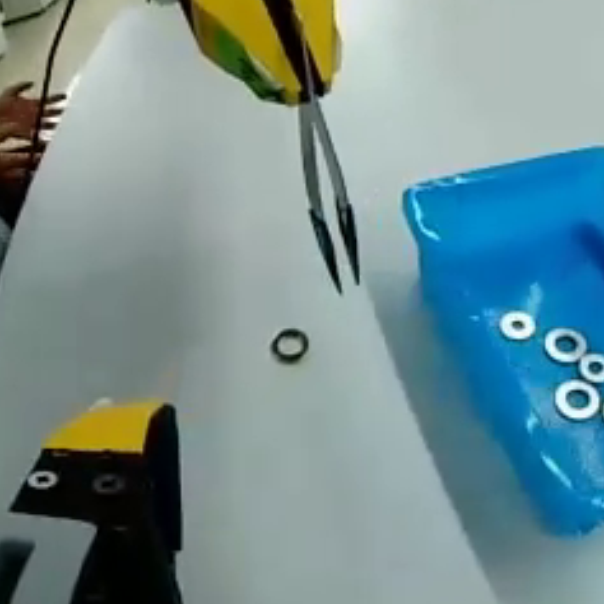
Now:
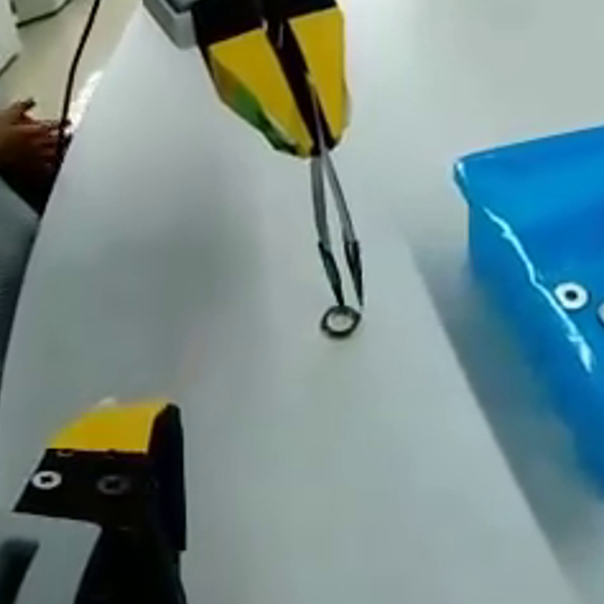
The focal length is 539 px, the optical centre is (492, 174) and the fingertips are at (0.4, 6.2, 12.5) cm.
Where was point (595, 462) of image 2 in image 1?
[533, 495]
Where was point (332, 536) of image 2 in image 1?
[283, 555]
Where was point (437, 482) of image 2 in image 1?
[380, 509]
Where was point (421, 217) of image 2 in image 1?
[374, 242]
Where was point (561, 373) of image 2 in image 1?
[504, 404]
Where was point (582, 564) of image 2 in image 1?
[522, 596]
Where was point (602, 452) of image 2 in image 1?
[541, 485]
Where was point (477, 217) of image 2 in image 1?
[427, 245]
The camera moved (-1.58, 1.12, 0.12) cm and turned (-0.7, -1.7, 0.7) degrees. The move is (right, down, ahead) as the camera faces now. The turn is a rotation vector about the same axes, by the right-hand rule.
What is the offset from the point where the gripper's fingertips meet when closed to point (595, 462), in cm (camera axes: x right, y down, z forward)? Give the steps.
Same point in image 1: (533, 495)
Lens distortion: too large to triangulate
Depth by eye ≈ 17.8 cm
Right of the camera ≈ 3.8 cm
Down from the camera ≈ 10.7 cm
From the fingertips = (right, down, depth) − fingertips = (3.8, 10.7, 17.8) − (0.4, 6.2, 12.5) = (3.4, 4.5, 5.3) cm
Between the fingers? no
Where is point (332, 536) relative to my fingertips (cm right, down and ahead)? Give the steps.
Same point in image 1: (283, 555)
Lens distortion: too large to triangulate
Depth by eye ≈ 15.4 cm
Right of the camera ≈ -5.7 cm
Down from the camera ≈ 12.8 cm
From the fingertips = (right, down, depth) − fingertips = (-5.7, 12.8, 15.4) − (0.4, 6.2, 12.5) = (-6.1, 6.6, 2.9) cm
Between the fingers? no
